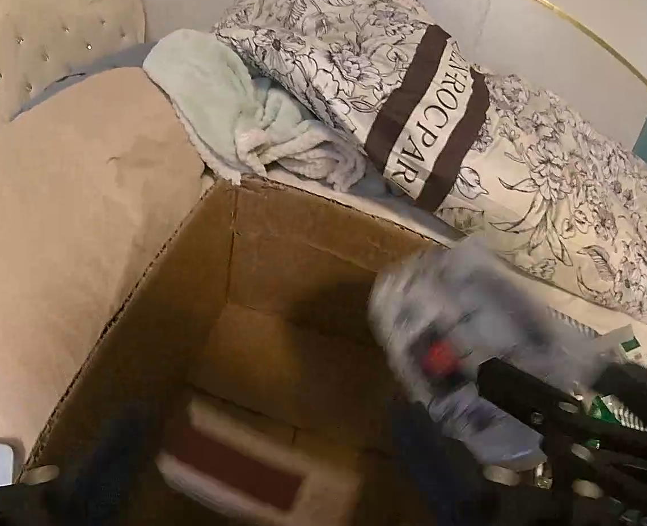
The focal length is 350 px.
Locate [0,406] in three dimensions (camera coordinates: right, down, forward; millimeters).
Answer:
(-250, 105, 167)

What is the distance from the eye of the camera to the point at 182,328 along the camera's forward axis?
225mm

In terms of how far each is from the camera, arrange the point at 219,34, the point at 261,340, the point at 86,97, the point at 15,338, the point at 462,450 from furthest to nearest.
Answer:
the point at 219,34, the point at 86,97, the point at 261,340, the point at 15,338, the point at 462,450

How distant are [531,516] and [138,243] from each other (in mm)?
338

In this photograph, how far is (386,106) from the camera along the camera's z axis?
0.42 m

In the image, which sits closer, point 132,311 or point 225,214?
point 132,311

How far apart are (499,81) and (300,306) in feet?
2.31

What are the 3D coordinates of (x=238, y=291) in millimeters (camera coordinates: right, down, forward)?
(-81, 27, 324)

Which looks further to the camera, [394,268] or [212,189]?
[394,268]

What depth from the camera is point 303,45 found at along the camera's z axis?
439 millimetres

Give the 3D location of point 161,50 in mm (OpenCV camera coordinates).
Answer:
(-248, -366, 459)

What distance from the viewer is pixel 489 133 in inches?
17.19

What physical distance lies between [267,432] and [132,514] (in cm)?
12.9

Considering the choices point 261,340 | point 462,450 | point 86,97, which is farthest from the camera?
point 86,97

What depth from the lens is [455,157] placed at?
434 millimetres

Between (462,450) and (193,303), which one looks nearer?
(462,450)

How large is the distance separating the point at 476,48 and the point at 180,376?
1.23 meters

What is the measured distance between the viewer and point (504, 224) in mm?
462

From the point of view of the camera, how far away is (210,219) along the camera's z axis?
0.23 m

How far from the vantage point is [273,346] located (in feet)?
1.03

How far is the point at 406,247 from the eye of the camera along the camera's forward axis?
0.830 feet

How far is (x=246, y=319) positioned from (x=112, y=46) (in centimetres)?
122.5

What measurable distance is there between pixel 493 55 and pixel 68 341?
1.30 meters
